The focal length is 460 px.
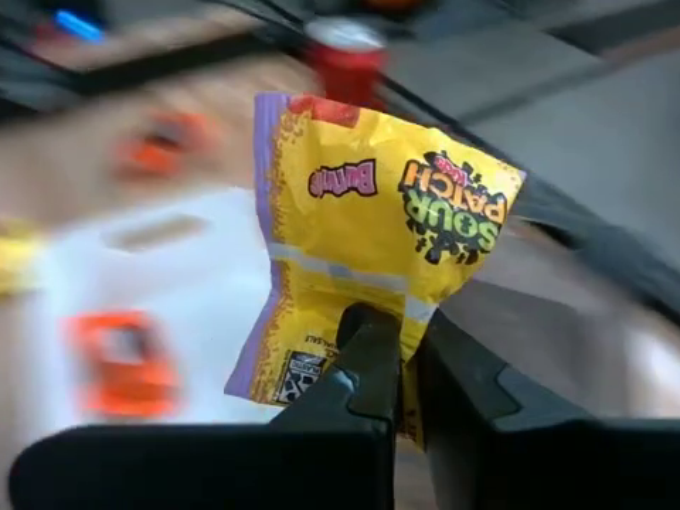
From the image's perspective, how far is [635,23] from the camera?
2946mm

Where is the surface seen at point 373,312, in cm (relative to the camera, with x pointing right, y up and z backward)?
(0.7, -1.2, -9.8)

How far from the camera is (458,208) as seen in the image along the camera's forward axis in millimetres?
85

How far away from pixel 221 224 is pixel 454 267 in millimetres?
274

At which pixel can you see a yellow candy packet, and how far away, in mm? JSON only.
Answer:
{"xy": [374, 225], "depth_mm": 90}

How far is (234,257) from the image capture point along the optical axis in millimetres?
361

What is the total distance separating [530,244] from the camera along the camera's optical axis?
0.40 metres

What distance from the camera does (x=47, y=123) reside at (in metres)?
0.52

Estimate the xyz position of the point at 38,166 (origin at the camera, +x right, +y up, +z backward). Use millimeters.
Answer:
(-293, 87, -468)

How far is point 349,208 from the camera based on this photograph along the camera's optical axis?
92 millimetres

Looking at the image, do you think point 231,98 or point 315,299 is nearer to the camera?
point 315,299

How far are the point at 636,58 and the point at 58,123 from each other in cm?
308.9

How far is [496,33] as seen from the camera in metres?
2.80

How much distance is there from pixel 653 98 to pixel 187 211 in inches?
107.82

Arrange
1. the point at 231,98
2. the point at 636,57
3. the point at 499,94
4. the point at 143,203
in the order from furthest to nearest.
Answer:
the point at 636,57 > the point at 499,94 > the point at 231,98 > the point at 143,203

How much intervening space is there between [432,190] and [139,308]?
0.31 metres

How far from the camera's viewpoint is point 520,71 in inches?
96.93

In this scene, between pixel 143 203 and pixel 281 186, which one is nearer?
pixel 281 186
